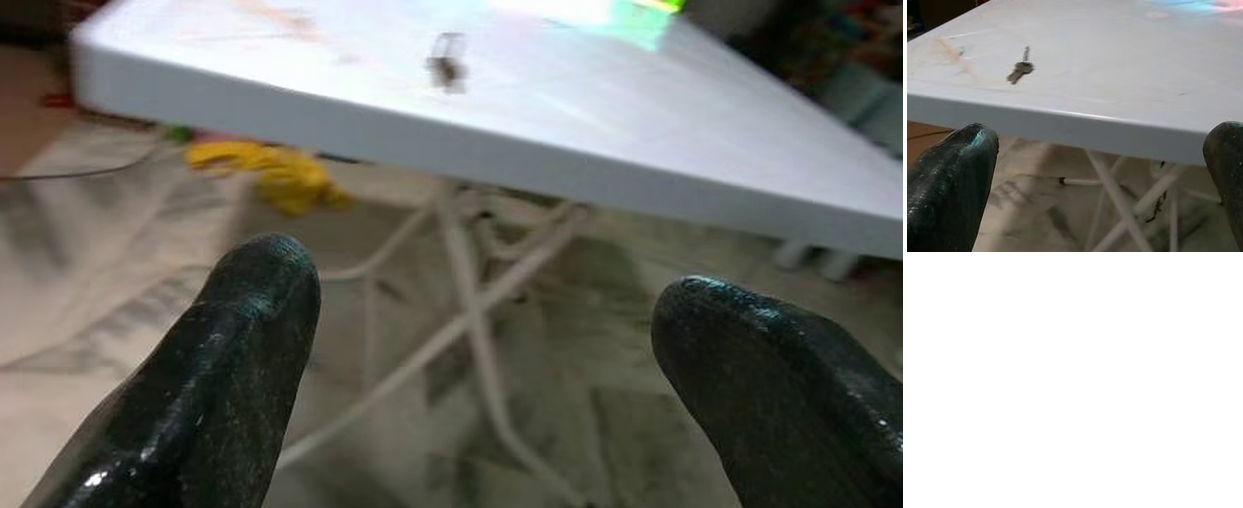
From the lens, the key at (1021,70) is about 42.2 centimeters away.
The camera is separated from the spot at pixel (1007,30) by 56.6 centimeters.
Straight-line distance, the spot at pixel (1107,162) to the spot at pixel (1104,76): 23.7 centimeters.
Between the spot at pixel (1055,225) and the spot at pixel (1104,76), the nearer to the camera turns out to be the spot at pixel (1104,76).
In this image, the depth of the spot at pixel (1107,162) is roughly 61.1 centimeters.
